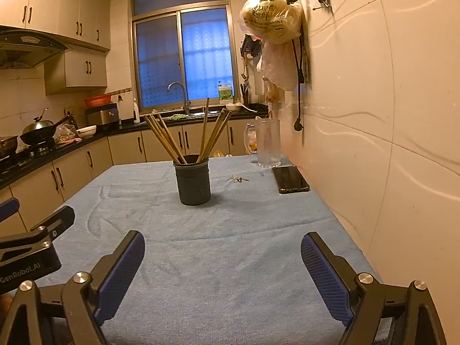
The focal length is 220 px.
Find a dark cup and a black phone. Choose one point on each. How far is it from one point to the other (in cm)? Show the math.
Dark cup: pixel (193, 178), depth ≈ 46.7 cm
Black phone: pixel (289, 178), depth ≈ 56.6 cm
Offset in the image plane ≈ 24.3 cm
Depth offset = 56.6 - 46.7 = 9.9 cm
Distance = sqrt(offset in the image plane^2 + depth offset^2) = sqrt(24.3^2 + 9.9^2) = 26.2 cm
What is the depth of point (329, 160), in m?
0.65
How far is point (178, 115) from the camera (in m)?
1.73
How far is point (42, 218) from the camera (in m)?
0.92
